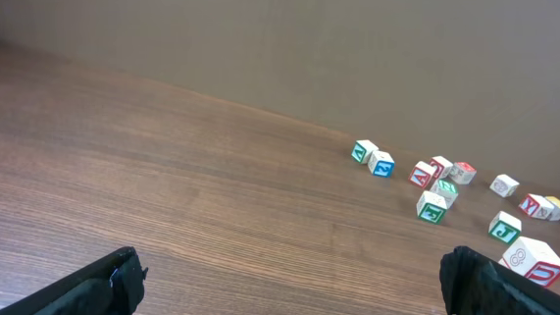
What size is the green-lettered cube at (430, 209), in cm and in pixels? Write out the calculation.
True size ≈ 4.2 cm
Edges: (427, 221), (436, 193)
Size in pixels = sqrt((436 - 427)^2 + (221 - 193)^2) = 29 px
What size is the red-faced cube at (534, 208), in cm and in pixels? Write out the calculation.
True size ≈ 4.0 cm
Edges: (529, 216), (543, 197)
Size in pixels = sqrt((543 - 529)^2 + (216 - 197)^2) = 24 px
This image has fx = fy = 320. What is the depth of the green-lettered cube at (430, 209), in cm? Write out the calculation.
Depth = focal length * true size / size in pixels = 320 * 4.2 / 29 = 46.3 cm
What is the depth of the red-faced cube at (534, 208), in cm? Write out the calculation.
Depth = focal length * true size / size in pixels = 320 * 4.0 / 24 = 53.3 cm
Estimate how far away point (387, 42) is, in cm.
55.2
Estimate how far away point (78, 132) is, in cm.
39.9
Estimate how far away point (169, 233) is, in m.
0.31
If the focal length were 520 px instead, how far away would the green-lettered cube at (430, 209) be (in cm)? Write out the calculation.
Depth = focal length * true size / size in pixels = 520 * 4.2 / 29 = 75.3 cm
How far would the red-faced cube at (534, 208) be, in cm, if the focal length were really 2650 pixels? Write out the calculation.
Depth = focal length * true size / size in pixels = 2650 * 4.0 / 24 = 441.7 cm
